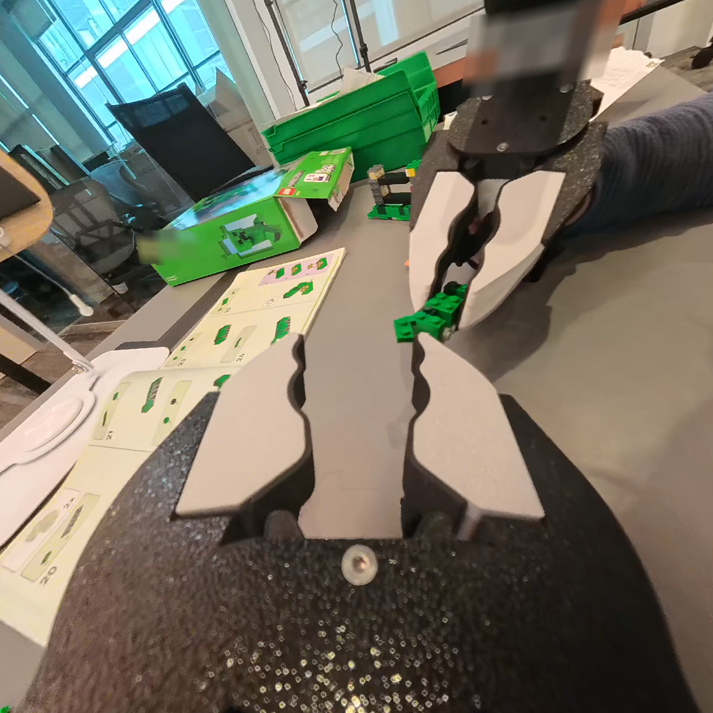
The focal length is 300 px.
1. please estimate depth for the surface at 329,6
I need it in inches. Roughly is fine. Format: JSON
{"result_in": 121}
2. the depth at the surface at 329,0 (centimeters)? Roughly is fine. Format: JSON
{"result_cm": 303}
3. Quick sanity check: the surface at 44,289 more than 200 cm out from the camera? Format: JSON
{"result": true}
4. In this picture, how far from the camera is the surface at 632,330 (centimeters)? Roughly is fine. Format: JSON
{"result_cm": 17}
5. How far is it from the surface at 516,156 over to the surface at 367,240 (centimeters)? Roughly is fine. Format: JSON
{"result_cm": 24}
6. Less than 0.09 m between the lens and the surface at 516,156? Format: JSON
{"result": false}
